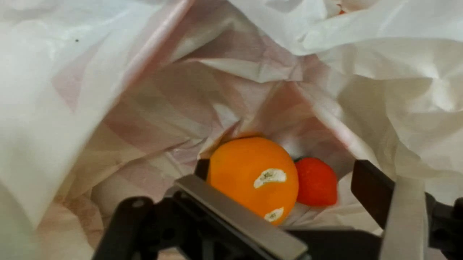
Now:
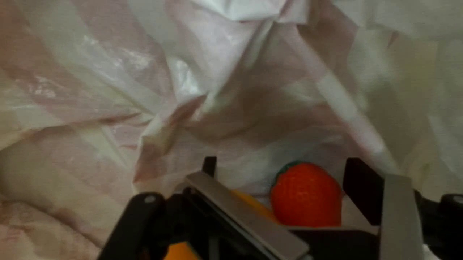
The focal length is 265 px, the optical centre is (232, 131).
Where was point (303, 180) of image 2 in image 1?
[319, 176]
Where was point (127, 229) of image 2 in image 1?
on the gripper
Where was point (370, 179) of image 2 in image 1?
on the gripper
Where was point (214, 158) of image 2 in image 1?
on the gripper
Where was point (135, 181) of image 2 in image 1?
hidden
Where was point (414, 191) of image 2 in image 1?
on the gripper
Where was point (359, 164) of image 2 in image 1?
on the gripper
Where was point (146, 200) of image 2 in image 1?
on the gripper
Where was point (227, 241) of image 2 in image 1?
on the gripper
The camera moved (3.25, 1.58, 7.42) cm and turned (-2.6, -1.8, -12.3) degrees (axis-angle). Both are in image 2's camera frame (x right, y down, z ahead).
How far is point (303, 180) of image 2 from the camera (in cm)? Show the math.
Same point in image 1: (319, 176)
Lens distortion: small
Without the rotation = (319, 176) rotated by (2.6, 1.8, 12.3) degrees = (317, 183)
Shift in x = 317 - 303 = 14 px
Pixels from centre = 317 - 232 = 85 px
Depth = (focal length * move right - pixels from centre * move ahead) / shift = (265 * 3.25 - 85 * 7.42) / 14 = (861.25 - 630.7) / 14 = 230.55 / 14 = 16.5 cm
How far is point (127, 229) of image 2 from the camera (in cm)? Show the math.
Same point in image 1: it moves with the camera, so can't triangulate
Depth by eye ≈ 8.8 cm
